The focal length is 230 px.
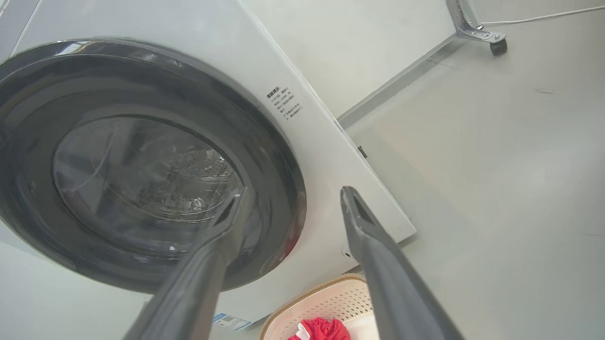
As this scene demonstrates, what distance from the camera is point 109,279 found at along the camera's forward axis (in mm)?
466

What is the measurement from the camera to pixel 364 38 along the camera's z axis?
32.44 inches

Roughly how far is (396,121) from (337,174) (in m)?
0.627

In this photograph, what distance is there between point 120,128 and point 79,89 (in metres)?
0.076

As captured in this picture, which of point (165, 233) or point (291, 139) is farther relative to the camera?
point (165, 233)

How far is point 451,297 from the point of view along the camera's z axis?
44.1 centimetres

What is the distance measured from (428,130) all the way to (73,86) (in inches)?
33.29

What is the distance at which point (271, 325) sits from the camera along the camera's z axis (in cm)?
50.5

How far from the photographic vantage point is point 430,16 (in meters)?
0.806

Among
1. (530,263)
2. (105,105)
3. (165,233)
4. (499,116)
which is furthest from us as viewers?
(499,116)

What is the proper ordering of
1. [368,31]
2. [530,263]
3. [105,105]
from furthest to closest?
[368,31] → [530,263] → [105,105]

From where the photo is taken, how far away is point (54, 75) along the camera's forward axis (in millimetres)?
242

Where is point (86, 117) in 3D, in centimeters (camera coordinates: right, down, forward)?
(-27.9, -9.1, 29.1)

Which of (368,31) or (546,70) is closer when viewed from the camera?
(546,70)

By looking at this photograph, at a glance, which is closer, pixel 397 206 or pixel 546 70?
pixel 397 206

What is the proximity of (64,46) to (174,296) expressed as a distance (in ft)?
1.093

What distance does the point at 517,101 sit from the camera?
600 millimetres

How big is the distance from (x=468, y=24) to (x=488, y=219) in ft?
2.621

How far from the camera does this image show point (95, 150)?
1.136ft

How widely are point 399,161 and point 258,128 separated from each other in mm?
587

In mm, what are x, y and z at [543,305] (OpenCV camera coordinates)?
(384, 188, 349)

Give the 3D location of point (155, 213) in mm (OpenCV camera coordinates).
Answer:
(-298, 51, 470)

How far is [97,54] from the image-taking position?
24.0 centimetres
